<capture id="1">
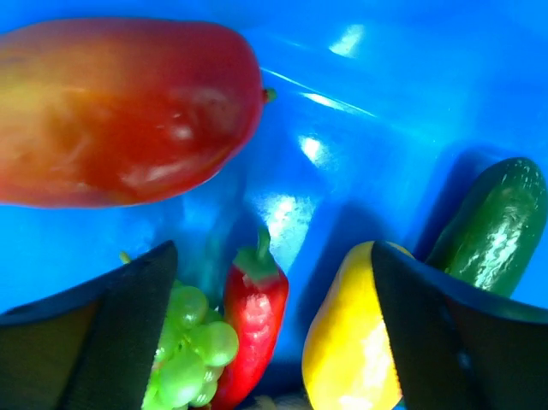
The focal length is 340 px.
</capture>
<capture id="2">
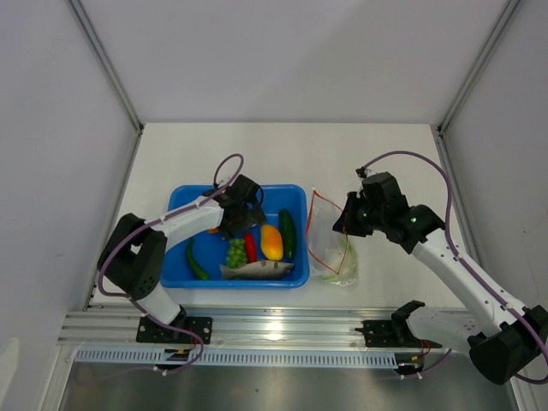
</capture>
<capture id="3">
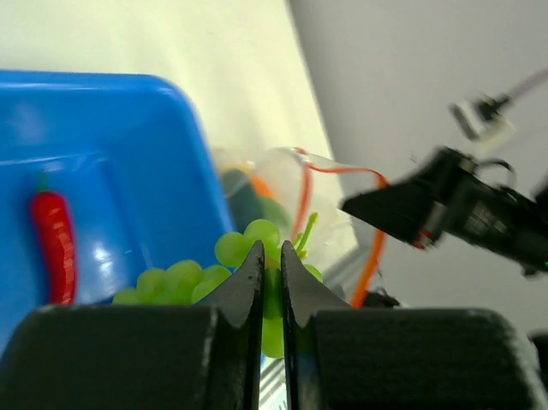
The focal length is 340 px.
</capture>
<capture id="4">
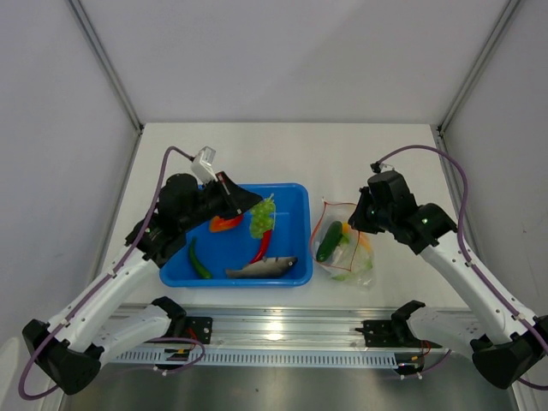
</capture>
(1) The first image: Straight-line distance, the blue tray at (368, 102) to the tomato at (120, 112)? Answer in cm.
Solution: 11.1 cm
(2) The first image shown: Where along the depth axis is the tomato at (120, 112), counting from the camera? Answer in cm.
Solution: 9.5 cm
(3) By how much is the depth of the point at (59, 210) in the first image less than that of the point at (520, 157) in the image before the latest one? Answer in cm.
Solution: 49.4 cm
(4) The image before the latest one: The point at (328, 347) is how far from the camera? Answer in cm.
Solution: 3.1 cm
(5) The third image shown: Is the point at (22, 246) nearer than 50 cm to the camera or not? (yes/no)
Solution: Yes
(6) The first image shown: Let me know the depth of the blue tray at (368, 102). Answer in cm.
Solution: 15.8 cm
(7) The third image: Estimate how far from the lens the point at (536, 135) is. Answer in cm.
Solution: 62.4 cm
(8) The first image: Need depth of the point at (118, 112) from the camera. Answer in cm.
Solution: 9.5 cm
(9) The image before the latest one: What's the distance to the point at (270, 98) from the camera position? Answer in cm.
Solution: 64.2 cm
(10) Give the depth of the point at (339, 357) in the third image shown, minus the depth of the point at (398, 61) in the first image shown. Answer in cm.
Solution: -11.9 cm
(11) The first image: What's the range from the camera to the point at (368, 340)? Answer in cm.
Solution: 15.0 cm
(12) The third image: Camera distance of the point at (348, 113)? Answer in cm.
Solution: 83.6 cm
